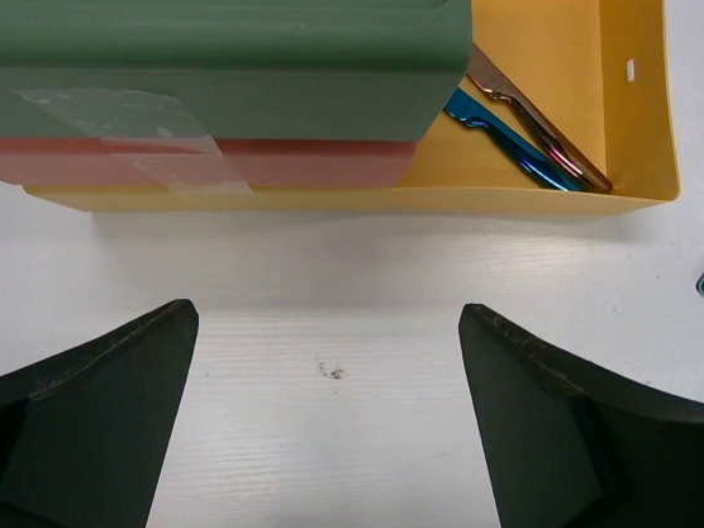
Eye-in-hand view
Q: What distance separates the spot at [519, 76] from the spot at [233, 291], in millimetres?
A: About 250 mm apart.
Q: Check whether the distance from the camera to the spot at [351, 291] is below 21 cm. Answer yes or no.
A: No
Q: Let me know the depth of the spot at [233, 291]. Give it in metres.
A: Depth: 0.327 m.
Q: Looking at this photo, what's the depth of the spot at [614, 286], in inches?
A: Roughly 13.3 in.
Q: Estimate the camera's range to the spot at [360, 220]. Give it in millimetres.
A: It's 334 mm away.
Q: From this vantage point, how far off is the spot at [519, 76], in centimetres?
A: Roughly 34.8 cm from the viewpoint.
